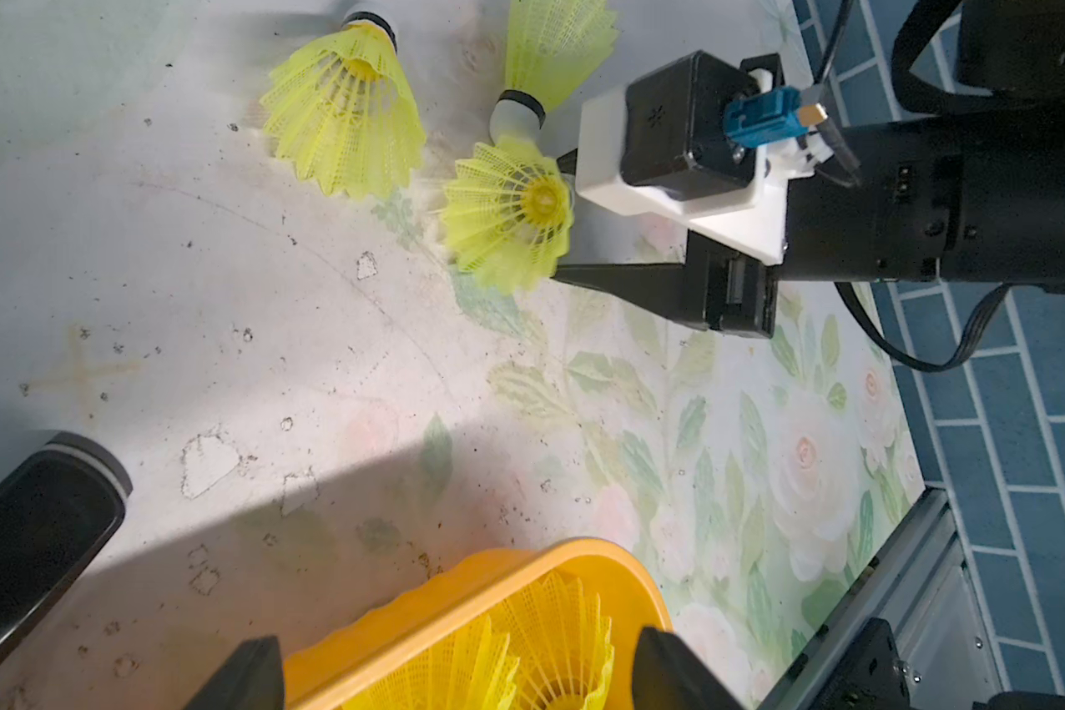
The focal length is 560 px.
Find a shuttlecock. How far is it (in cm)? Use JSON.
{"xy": [344, 128], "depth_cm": 23.5}
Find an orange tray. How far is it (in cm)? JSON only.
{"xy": [633, 594], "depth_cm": 22.3}
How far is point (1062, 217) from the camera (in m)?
0.16
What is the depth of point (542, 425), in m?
0.29
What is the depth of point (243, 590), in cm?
20.1
